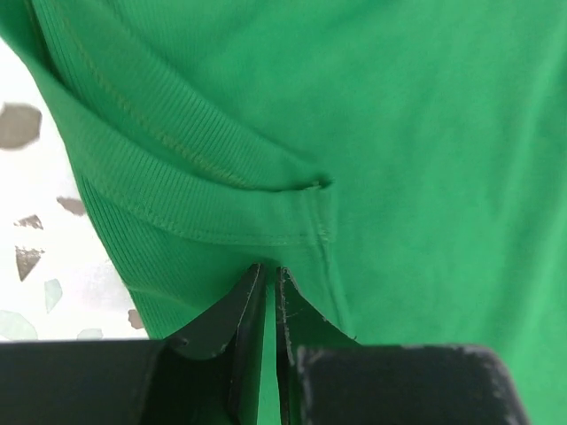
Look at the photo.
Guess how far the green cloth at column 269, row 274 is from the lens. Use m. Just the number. 0.129
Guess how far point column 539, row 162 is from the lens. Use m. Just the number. 0.183
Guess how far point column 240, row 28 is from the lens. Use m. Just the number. 0.130
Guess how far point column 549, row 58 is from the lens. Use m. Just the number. 0.169
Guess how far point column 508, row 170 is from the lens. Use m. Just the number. 0.180
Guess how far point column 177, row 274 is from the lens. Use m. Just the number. 0.143
